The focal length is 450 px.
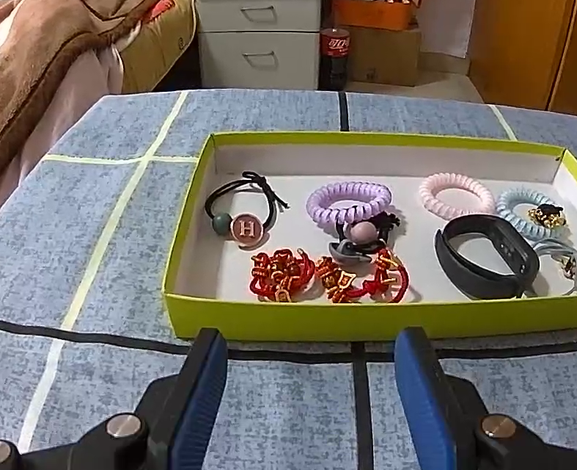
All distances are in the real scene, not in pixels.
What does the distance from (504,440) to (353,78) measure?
1.646 m

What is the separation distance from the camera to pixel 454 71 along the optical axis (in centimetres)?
170.8

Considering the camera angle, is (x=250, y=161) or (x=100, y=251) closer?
(x=100, y=251)

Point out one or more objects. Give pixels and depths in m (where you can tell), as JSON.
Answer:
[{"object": "pink coil", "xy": [457, 194], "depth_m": 0.304}, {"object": "black wristband", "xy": [484, 258]}, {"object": "purple coil tie", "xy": [350, 203]}, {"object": "lime-green tray", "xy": [404, 316]}, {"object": "grey bangle", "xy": [569, 265]}, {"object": "light blue coil", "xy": [525, 206], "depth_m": 0.295}]

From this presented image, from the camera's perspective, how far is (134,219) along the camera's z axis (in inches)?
11.31

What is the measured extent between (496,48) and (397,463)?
149.8cm

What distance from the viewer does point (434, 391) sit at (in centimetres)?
8.8

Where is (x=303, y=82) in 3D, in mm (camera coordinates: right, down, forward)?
(44, -486, 1388)

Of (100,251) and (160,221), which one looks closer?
(100,251)

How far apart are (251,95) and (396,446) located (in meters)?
0.339

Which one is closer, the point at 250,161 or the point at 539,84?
the point at 250,161

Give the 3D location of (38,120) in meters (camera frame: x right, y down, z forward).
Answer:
(-0.381, -0.169, 0.595)

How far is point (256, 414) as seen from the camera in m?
0.191

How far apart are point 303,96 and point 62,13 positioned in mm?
617

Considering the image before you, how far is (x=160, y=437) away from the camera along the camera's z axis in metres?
0.075

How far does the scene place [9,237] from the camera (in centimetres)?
26.9

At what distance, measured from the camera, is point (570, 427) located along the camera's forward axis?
0.569 feet

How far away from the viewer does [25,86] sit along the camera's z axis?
1.960 ft
